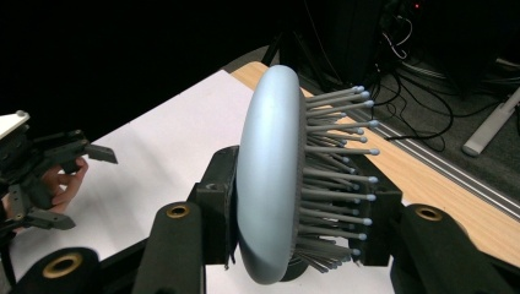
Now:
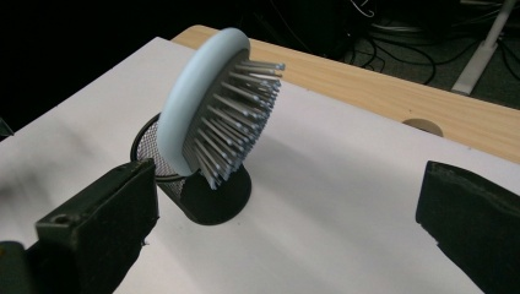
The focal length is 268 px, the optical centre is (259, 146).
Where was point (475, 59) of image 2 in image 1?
[491, 120]
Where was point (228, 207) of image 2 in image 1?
[293, 270]
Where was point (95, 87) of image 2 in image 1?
[164, 110]
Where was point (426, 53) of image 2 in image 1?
[446, 102]
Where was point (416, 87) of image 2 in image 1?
[451, 186]
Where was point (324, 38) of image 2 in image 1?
[355, 69]
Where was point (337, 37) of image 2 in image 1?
[368, 70]
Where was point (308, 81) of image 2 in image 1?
hidden
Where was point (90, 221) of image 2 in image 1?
on the gripper
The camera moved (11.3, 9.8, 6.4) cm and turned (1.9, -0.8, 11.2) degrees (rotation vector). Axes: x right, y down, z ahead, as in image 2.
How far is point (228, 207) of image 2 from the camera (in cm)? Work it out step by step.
In image 1: (293, 270)
Lens distortion: small
With the camera's turn undone = (293, 270) rotated by (-1.9, 0.8, -11.2) degrees = (322, 272)
Shift in x = 322 - 228 = 94 px
Pixels from centre = 322 - 259 = 63 px
Depth = (focal length * move right - pixels from centre * move ahead) / shift = (268 * 11.3 - 63 * 6.4) / 94 = (3028.4 - 403.2) / 94 = 2625.2 / 94 = 27.9 cm
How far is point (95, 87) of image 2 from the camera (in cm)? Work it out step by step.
In image 1: (164, 110)
Lens distortion: small
With the camera's turn undone = (164, 110) rotated by (-1.9, 0.8, -11.2) degrees = (164, 138)
Shift in x = 164 - 95 = 69 px
Pixels from centre = 164 - 259 = -95 px
Depth = (focal length * move right - pixels from centre * move ahead) / shift = (268 * 11.3 - (-95) * 6.4) / 69 = (3028.4 - (-608)) / 69 = 3636.4 / 69 = 52.7 cm
